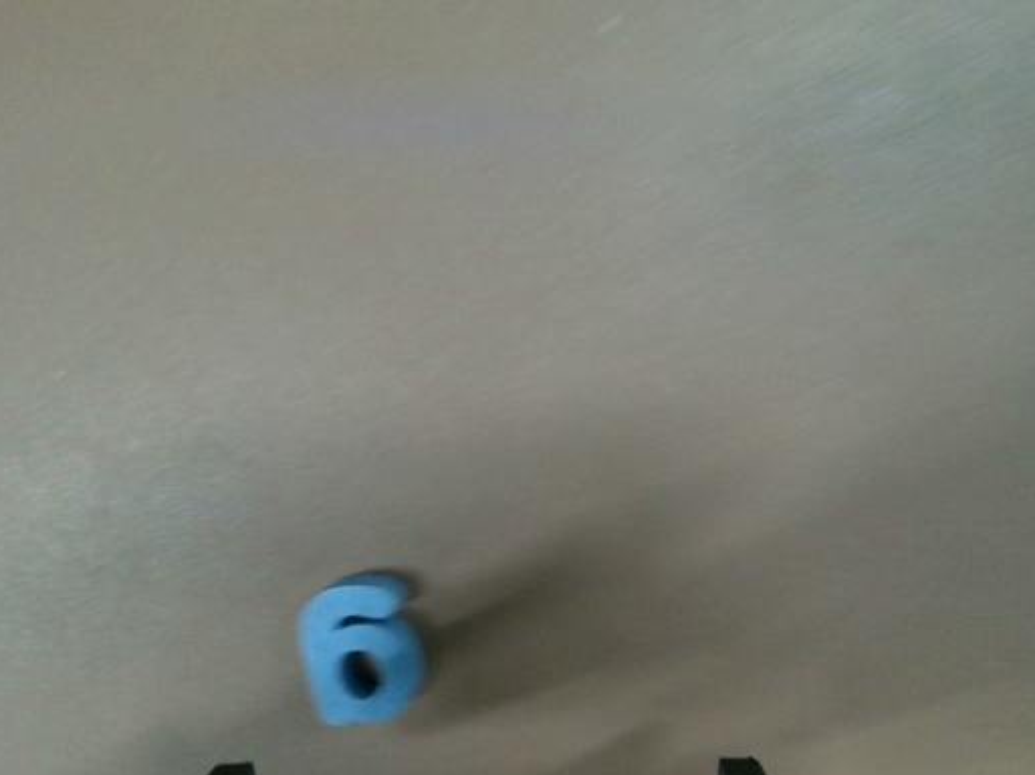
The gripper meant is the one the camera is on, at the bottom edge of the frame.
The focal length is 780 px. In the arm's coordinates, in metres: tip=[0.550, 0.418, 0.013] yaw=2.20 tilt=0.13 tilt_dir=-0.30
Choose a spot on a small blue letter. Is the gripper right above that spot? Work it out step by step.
Small blue letter: pixel (362, 652)
Where the gripper would land: (502, 728)
Error right in the image ≈ -0.031 m
Error up in the image ≈ 0.019 m
Image right, in the arm's axes = (cos(yaw), sin(yaw)) = (cos(2.20), sin(2.20)) = (-0.589, 0.808)
Image up, in the arm's axes = (-sin(yaw), cos(yaw)) = (-0.808, -0.589)
Move = error right × image right + error up × image up = -0.031 × (-0.589, 0.808) + 0.019 × (-0.808, -0.589) = (0.003, -0.036) m
Goal = tip + move = (0.550, 0.418) + (0.003, -0.036) = (0.553, 0.382) m
Distance to move = √(0.003² + (-0.036)²) = 0.036 m
Lined up (within 0.02 m)? 0.036 ≥ 0.02, so no
